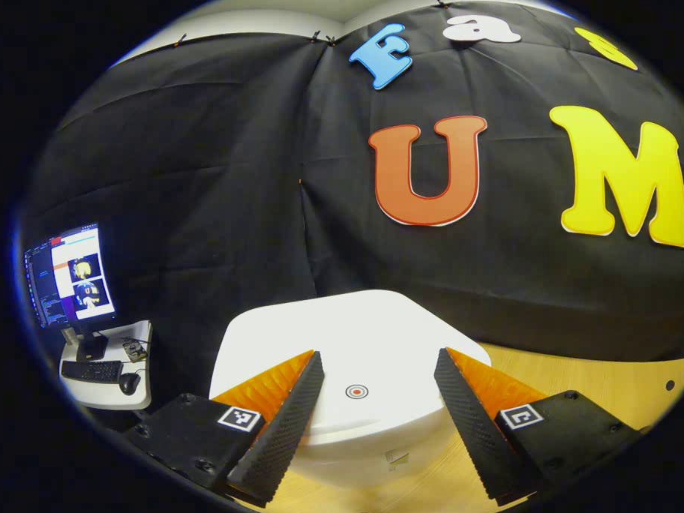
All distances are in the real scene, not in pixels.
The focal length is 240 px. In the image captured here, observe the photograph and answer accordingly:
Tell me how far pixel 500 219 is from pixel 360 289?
45.7cm

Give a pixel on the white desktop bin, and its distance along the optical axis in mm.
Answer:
[357, 376], 141 mm

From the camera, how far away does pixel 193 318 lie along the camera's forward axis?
68.7cm

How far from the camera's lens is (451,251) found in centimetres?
47.4

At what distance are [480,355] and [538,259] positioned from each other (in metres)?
0.339

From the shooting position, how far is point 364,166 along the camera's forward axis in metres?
0.612

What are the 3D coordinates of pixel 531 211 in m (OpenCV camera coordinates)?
(0.344, -0.102, 0.335)

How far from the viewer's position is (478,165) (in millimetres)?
400

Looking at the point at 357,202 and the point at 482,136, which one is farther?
the point at 357,202

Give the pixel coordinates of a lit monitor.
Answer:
(70, 276)

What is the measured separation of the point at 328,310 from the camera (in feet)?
0.783

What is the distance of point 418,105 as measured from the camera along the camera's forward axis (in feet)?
1.548

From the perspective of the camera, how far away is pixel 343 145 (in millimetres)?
644

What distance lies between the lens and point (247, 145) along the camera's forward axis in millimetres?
655

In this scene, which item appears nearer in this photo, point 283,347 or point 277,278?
point 283,347

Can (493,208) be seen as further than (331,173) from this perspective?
No

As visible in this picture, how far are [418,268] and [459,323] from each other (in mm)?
184

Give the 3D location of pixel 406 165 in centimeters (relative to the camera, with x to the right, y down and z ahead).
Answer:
(14.5, -25.0, 52.3)

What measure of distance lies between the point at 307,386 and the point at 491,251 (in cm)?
44.3
